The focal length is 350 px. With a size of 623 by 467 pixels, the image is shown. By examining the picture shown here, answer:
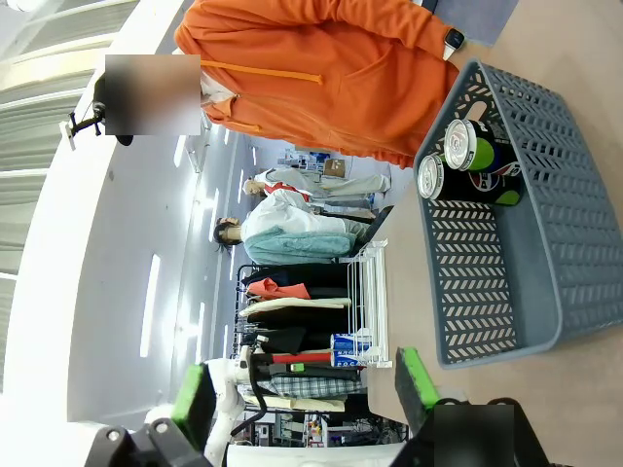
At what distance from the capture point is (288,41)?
2.260ft
